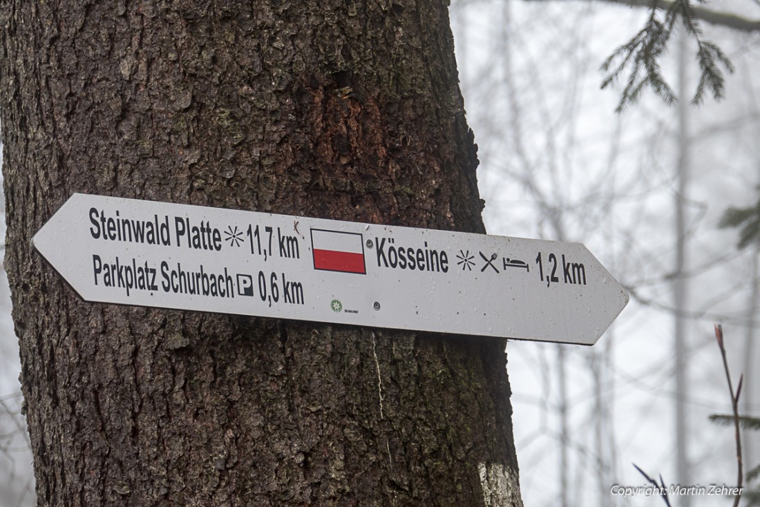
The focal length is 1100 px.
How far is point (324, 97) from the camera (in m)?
1.13
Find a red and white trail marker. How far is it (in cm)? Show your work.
Position in the image: (328, 271)
Endpoints: (36, 240), (624, 299)
Apparent span = sqrt((624 - 36)^2 + (299 - 240)^2) = 591 px
Physical span ≈ 59.0 cm
Distance = focal length * physical span / apparent span = 1100 * 59.0 / 591 = 109.8 cm
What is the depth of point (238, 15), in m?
1.12
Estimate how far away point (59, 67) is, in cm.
112.3
